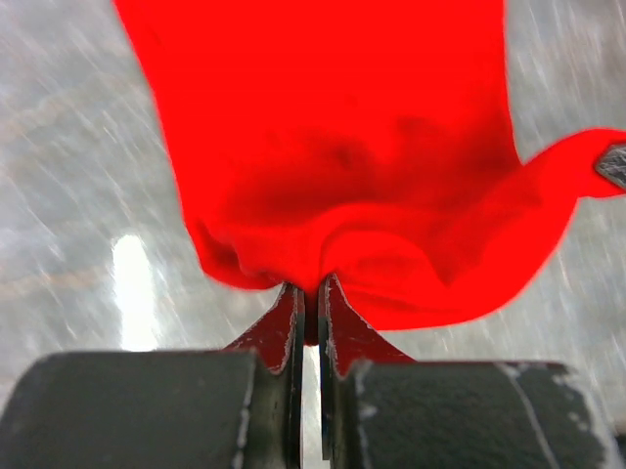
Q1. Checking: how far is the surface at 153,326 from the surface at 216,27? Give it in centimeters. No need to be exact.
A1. 19 centimeters.

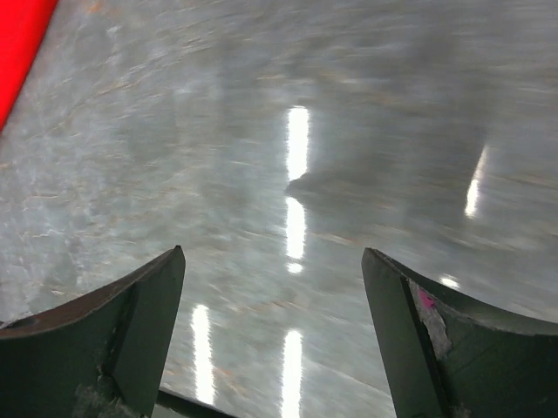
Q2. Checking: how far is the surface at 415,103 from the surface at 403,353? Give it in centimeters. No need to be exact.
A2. 11 centimeters.

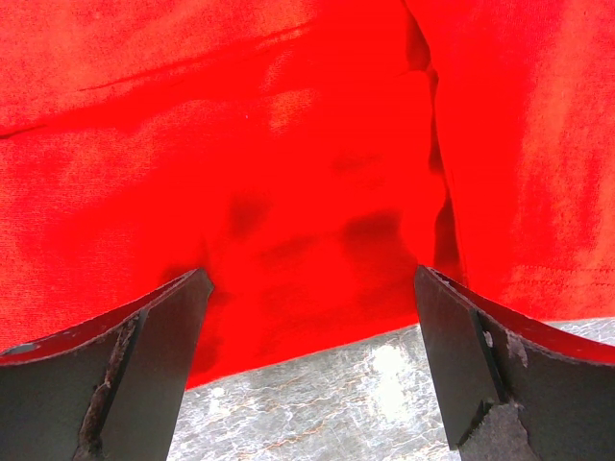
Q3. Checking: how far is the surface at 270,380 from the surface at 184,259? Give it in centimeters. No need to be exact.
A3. 6 centimeters.

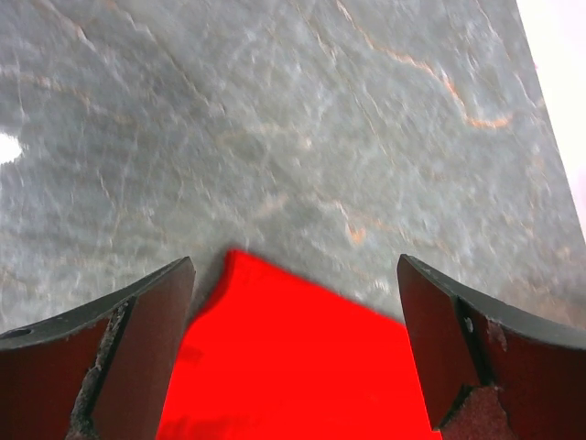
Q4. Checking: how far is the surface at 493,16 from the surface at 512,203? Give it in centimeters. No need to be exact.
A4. 19 centimeters.

